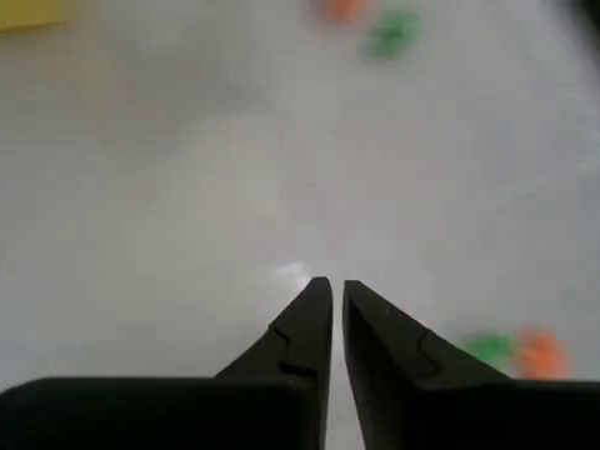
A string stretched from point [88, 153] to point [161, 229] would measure 2.3 inches.
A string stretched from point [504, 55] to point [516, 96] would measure 1.3 inches.
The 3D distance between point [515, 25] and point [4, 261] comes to 13.9 inches.
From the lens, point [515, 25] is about 11.4 inches away.
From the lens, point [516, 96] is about 10.6 inches away.
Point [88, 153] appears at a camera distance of 8.4 inches.
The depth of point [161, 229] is 8.1 inches.
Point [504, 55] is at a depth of 11.0 inches.
